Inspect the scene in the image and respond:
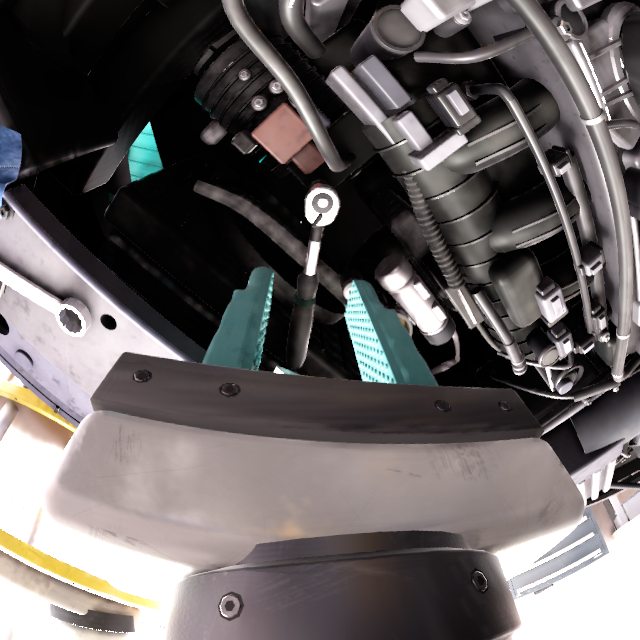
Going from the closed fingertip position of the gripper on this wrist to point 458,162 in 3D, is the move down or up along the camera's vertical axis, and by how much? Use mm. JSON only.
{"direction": "up", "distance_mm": 93}

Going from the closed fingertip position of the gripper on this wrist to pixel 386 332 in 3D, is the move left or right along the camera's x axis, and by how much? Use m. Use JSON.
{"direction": "right", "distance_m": 0.032}

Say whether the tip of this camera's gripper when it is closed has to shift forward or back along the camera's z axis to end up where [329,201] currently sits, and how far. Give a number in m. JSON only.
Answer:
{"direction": "forward", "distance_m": 0.073}

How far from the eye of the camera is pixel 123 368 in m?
0.065

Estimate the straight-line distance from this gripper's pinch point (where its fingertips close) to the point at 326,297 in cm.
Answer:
36.4

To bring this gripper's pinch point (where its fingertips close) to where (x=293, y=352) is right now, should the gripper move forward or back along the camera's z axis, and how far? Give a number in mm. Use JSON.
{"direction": "forward", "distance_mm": 171}

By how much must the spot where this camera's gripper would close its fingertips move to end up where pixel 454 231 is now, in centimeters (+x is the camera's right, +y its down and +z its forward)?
(11.2, -5.5, 5.1)

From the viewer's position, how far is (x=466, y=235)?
23.4 cm

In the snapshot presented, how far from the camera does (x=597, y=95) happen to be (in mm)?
107

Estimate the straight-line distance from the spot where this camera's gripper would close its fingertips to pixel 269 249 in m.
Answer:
0.311

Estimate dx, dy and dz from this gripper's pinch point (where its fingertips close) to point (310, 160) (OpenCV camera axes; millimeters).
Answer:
(-4, -136, 97)

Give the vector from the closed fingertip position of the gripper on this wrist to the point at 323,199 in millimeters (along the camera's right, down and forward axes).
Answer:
(8, -84, 69)

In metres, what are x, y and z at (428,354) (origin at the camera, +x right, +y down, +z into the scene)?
(0.345, 0.110, 0.987)

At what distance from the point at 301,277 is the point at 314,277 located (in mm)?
12

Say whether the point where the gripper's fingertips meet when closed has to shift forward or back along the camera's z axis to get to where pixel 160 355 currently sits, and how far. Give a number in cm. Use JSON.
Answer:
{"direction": "forward", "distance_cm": 2.6}

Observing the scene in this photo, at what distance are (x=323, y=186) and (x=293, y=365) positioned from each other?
204 mm

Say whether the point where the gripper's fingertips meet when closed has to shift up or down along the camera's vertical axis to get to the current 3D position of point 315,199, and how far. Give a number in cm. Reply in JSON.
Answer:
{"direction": "up", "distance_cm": 8.5}

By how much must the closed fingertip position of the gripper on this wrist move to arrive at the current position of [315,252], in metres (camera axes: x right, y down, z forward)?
(0.001, -0.046, 0.105)

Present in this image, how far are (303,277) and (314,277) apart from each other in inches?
0.41

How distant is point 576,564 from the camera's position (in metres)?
1.103
